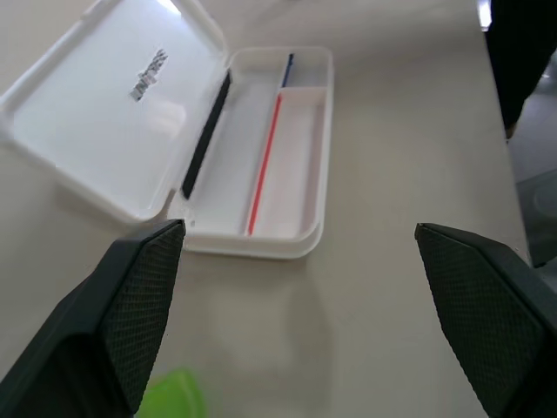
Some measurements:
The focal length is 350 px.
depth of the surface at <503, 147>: 242 mm
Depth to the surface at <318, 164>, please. 246 mm
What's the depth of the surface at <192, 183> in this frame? 233 mm
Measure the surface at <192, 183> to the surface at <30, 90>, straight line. 102 mm
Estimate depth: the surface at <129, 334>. 65 mm
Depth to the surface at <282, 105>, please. 284 mm
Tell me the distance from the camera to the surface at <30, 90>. 156 mm
